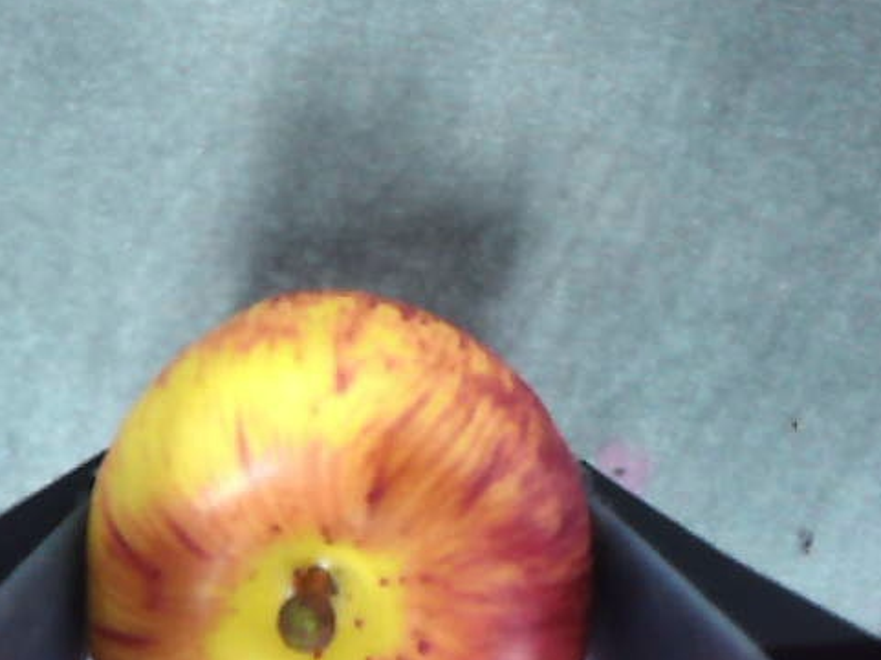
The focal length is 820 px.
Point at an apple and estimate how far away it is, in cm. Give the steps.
Location: (339, 499)
Edge pixels: (90, 523), (588, 523)
Size in pixels = 588 - 90 = 498 px
Actual size ≈ 5.9 cm
Distance from the camera = focal length * actual size / size in pixels = 820 * 5.9 / 498 = 9.7 cm
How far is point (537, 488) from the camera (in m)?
0.09
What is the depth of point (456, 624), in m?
0.09
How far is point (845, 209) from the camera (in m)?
0.15
